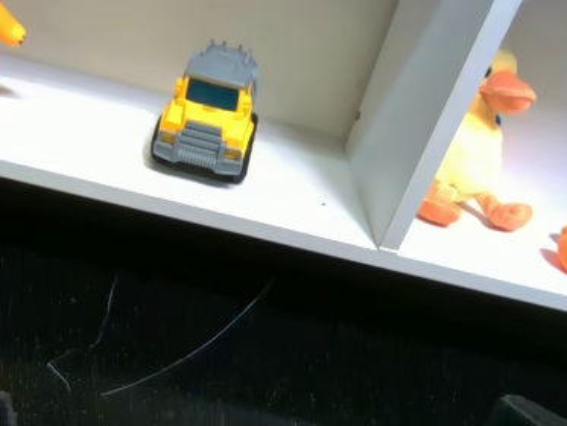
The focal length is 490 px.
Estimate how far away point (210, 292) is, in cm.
38.5
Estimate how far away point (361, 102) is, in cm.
44.8
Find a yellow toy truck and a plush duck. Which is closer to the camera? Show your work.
Yellow toy truck: pixel (209, 120), depth ≈ 29.4 cm
Plush duck: pixel (468, 174), depth ≈ 34.2 cm
Comparison: 29.4 < 34.2
Closer to the camera: yellow toy truck
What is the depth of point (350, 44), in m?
0.42
